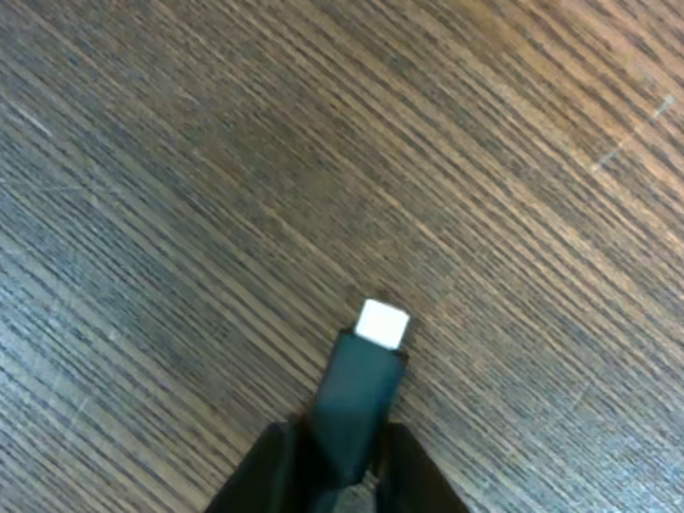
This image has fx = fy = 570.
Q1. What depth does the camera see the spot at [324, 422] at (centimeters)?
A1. 9.6 centimeters

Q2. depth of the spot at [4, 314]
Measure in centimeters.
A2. 10.0 centimeters

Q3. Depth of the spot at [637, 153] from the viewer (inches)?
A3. 3.8 inches

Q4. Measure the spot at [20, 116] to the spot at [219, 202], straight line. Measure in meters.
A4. 0.038 meters

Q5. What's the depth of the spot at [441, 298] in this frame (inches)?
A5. 3.9 inches

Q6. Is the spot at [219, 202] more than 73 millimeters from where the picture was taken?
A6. Yes

